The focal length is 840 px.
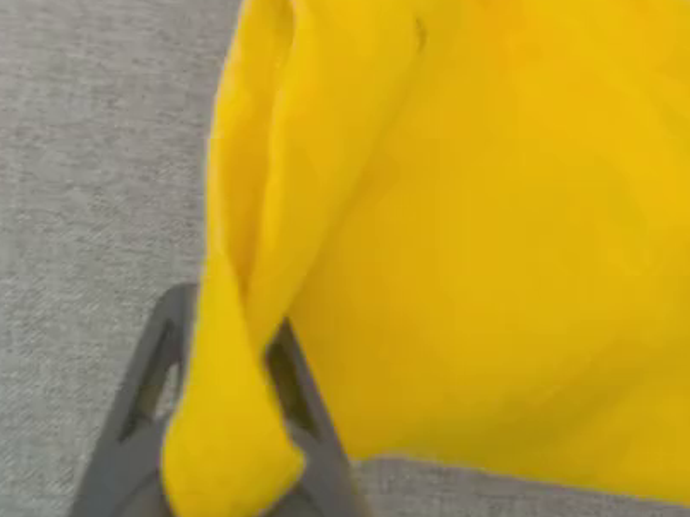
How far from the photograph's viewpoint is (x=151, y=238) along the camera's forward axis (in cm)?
16.9

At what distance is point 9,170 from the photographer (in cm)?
16.3

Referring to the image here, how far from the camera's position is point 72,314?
15.8cm

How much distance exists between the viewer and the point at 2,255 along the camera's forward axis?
15.7 centimetres

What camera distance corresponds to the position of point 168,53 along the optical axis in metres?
0.186

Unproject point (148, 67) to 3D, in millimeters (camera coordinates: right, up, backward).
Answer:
(-44, 42, -183)

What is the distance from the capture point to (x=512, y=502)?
18.3 centimetres

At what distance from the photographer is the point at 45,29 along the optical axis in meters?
0.177

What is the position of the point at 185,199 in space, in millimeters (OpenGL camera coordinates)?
(-34, 12, -175)

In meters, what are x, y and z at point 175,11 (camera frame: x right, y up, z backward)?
(-0.040, 0.058, -0.191)

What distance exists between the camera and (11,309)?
0.155 meters

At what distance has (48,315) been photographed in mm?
157
